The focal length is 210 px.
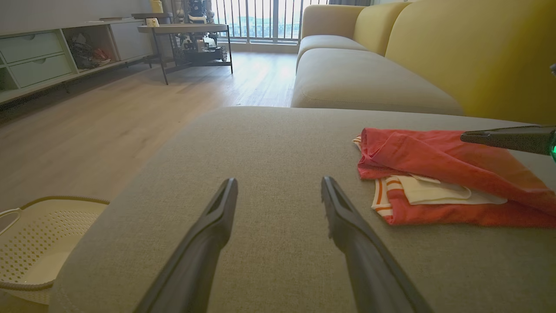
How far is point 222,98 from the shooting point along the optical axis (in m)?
1.708

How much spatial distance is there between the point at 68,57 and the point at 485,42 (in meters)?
2.476

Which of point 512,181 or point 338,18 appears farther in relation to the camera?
point 338,18

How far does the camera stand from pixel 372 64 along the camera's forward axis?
1.040 m

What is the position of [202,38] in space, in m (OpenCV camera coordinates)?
(-0.968, -1.641, 2.685)

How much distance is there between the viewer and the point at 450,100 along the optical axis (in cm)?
70.2

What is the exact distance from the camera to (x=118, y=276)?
193 millimetres

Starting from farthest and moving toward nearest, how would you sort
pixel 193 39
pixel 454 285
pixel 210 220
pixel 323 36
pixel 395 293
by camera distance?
pixel 193 39 → pixel 323 36 → pixel 454 285 → pixel 210 220 → pixel 395 293

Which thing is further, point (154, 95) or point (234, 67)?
point (234, 67)

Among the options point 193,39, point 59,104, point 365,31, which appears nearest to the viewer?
point 59,104

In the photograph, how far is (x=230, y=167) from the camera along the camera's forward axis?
0.305 meters

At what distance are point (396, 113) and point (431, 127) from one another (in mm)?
91

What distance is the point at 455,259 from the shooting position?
7.88 inches

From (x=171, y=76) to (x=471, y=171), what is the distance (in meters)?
2.501

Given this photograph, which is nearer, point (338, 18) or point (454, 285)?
point (454, 285)

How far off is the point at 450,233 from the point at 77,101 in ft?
7.455

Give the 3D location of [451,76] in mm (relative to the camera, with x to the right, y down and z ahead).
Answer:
(671, -347, 797)

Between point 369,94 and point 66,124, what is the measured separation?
172.1cm

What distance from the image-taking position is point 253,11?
11.375 ft

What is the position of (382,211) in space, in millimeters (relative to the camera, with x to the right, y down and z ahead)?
(114, 51, 233)

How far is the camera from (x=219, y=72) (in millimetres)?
2342

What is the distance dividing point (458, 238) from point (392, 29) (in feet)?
5.641

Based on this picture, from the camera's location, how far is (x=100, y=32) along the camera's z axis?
1.864 m
